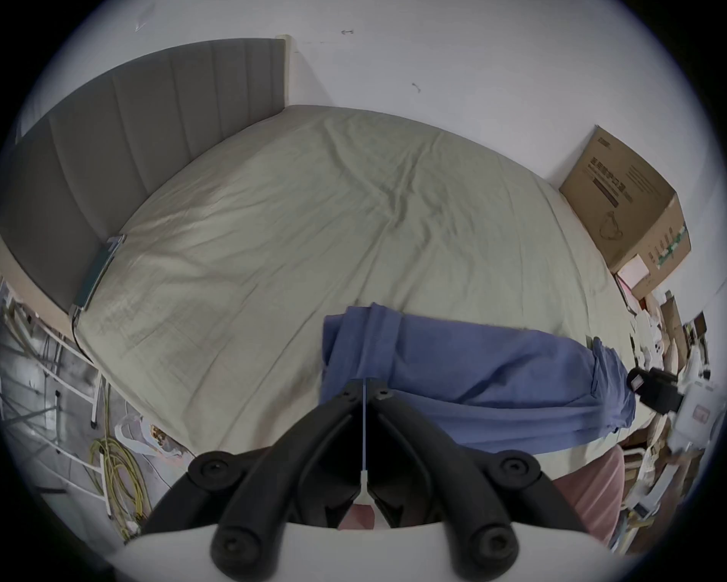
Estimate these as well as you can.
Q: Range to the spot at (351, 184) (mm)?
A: roughly 367 mm
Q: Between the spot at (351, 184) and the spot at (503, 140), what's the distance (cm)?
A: roughly 95.0 cm
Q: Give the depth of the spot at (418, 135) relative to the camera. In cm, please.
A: roughly 62.2 cm
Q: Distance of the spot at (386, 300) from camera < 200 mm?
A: no
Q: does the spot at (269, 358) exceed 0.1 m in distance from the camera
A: yes
